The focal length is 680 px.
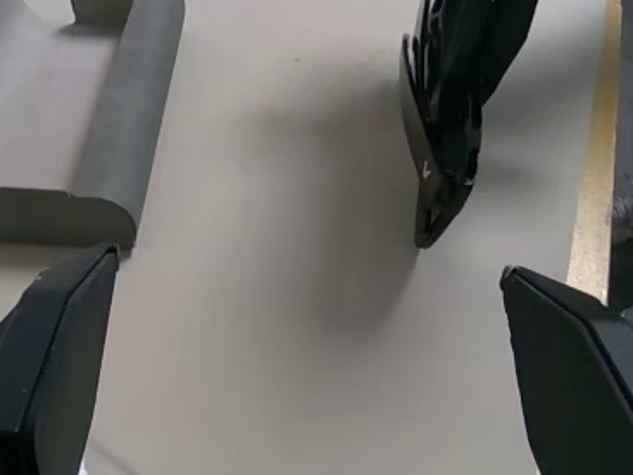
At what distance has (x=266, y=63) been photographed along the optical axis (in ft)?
1.125

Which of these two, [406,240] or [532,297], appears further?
[406,240]

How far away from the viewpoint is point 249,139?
303 mm

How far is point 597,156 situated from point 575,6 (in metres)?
0.133

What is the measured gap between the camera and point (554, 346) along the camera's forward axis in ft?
0.354

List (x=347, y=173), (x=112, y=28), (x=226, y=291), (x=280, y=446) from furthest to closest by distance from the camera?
(x=112, y=28)
(x=347, y=173)
(x=226, y=291)
(x=280, y=446)

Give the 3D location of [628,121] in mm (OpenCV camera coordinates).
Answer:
(636, -236, 1453)

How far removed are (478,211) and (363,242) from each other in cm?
5.3

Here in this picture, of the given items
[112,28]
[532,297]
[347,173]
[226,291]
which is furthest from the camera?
[112,28]

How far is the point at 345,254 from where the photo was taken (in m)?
0.264

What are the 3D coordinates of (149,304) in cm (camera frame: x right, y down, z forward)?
(-6.0, 2.4, 23.9)

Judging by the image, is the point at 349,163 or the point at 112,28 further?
the point at 112,28

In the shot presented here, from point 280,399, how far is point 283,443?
0.049 feet

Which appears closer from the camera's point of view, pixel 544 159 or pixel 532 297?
pixel 532 297

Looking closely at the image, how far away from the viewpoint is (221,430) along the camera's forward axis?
211 millimetres

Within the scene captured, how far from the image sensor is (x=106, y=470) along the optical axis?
19.8 centimetres

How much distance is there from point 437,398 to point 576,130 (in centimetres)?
16.5

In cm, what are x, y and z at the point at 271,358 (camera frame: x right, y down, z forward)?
(-1.6, 4.1, 23.0)

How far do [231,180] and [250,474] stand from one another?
0.127m

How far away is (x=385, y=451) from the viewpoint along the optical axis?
0.213 meters

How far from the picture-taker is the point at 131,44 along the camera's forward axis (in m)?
0.297

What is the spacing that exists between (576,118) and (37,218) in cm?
24.9

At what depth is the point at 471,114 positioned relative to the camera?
0.835 ft
